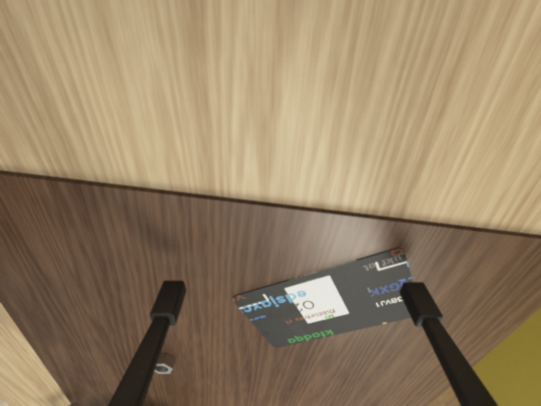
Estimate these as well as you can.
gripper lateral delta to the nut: 7.4 centimeters to the left
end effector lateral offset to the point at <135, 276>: 7.5 centimeters to the left
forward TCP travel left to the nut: 0.9 centimeters
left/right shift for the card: 2.0 centimeters to the right
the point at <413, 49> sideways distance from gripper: 3.2 centimeters to the right
